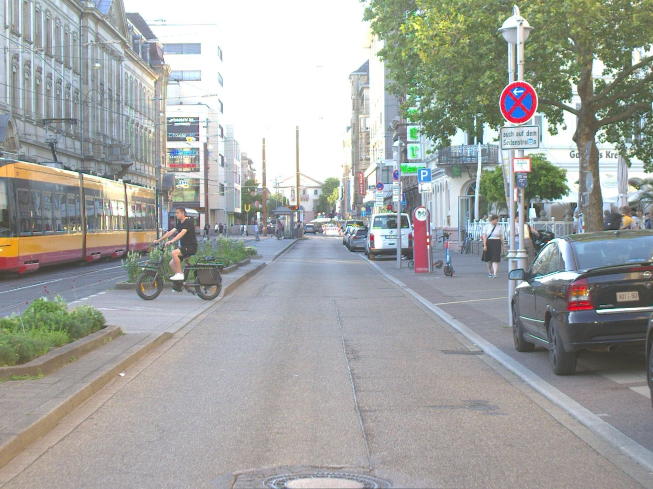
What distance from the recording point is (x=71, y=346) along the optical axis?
1536 centimetres

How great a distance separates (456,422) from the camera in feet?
35.9

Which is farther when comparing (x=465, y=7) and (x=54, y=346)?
(x=465, y=7)

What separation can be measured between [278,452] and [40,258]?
30.8m

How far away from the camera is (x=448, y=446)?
9.84 metres

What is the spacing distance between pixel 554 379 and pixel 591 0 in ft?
73.7

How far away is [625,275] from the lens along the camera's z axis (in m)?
13.4

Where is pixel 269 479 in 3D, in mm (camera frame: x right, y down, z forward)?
(-343, 1412, 8471)

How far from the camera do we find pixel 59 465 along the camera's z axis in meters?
8.81

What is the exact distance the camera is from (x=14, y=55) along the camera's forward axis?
73.6 metres

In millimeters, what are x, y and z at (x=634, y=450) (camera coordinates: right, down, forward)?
(2133, 1418, 9681)

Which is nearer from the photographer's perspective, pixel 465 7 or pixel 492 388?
pixel 492 388

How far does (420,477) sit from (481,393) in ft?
14.7

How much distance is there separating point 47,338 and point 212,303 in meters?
12.4

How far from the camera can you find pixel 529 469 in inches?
349

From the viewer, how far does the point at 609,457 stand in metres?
9.46

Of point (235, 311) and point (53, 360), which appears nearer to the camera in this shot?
point (53, 360)

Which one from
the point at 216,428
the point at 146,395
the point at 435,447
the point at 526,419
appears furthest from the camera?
the point at 146,395

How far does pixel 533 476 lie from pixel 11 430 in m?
3.68

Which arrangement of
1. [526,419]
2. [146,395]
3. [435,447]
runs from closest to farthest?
[435,447] < [526,419] < [146,395]

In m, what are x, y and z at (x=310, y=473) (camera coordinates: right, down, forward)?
(-0.10, 1.41, 8.66)

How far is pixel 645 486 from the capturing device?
8370 millimetres

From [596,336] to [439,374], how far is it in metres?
2.03
